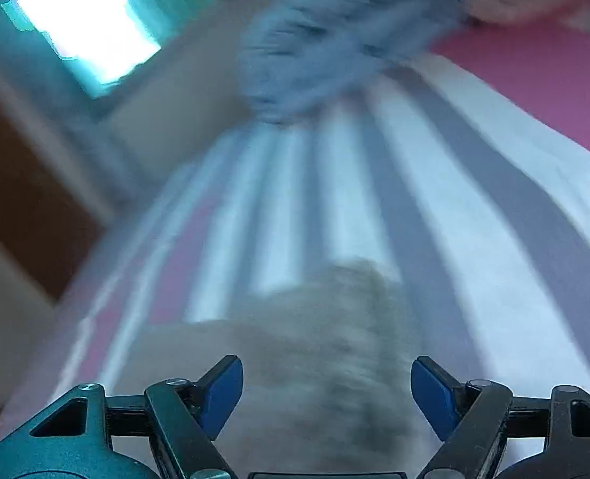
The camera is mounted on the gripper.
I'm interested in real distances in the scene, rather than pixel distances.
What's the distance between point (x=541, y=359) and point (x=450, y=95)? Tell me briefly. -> The distance of point (x=541, y=359) from point (x=450, y=95) is about 46.3 cm.
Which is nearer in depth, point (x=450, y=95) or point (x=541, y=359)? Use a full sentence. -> Looking at point (x=450, y=95) and point (x=541, y=359), what sits nearer the lens is point (x=541, y=359).
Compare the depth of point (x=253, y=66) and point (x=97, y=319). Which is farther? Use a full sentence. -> Between point (x=97, y=319) and point (x=253, y=66), the one that lies farther from the camera is point (x=253, y=66).
